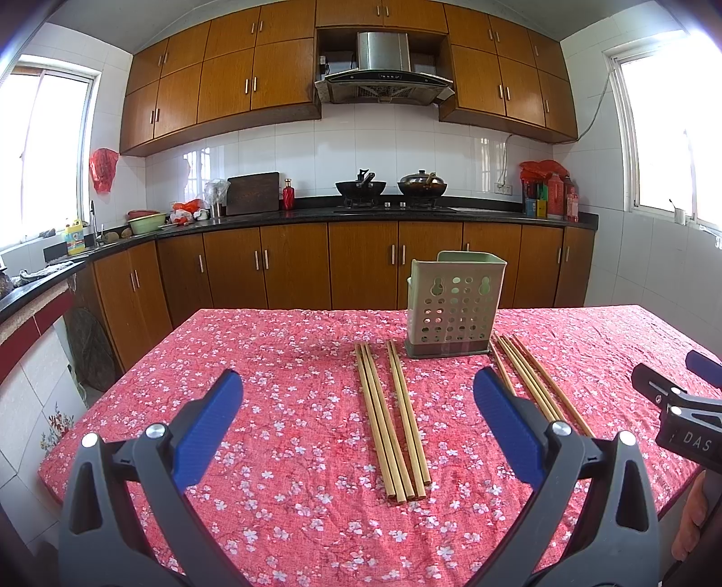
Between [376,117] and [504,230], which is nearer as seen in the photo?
[504,230]

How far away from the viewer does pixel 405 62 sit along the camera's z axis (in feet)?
4.417

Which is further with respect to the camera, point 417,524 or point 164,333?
point 164,333

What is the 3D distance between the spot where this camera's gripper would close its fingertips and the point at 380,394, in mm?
199

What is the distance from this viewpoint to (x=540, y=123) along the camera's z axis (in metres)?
1.422

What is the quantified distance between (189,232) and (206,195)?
530mm

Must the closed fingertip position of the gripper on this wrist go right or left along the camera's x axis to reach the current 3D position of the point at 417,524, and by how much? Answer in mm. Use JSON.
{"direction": "right", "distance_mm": 44}

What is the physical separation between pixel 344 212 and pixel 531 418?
153.1 cm

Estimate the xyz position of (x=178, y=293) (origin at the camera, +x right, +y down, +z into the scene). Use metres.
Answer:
(-1.205, -0.011, 1.552)

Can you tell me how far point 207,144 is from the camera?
175.4 centimetres

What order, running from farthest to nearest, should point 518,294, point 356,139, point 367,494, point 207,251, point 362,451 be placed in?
1. point 356,139
2. point 518,294
3. point 207,251
4. point 362,451
5. point 367,494

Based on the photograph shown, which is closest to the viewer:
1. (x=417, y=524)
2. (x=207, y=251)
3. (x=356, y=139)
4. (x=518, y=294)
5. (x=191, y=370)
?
(x=417, y=524)

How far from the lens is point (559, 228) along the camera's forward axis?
1.475m

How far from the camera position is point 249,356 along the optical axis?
0.394 m

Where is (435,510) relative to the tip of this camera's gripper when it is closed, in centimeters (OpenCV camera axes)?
(6.0, 13.8, 3.6)

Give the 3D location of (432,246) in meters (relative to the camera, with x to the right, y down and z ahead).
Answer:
(0.409, -0.273, 1.512)

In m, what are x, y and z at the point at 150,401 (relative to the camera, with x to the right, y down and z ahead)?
(-0.276, 0.139, 0.266)

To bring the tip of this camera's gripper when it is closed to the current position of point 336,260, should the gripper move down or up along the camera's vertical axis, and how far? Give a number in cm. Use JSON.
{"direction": "up", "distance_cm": 22.3}

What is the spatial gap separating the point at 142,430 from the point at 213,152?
222.7cm

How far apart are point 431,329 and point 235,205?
76.20 inches

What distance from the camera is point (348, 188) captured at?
1587 mm

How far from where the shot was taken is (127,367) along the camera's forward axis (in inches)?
43.95

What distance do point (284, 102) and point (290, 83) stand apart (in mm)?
144

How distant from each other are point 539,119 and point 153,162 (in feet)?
10.417

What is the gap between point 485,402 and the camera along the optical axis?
0.095 meters

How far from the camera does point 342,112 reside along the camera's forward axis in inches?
68.23
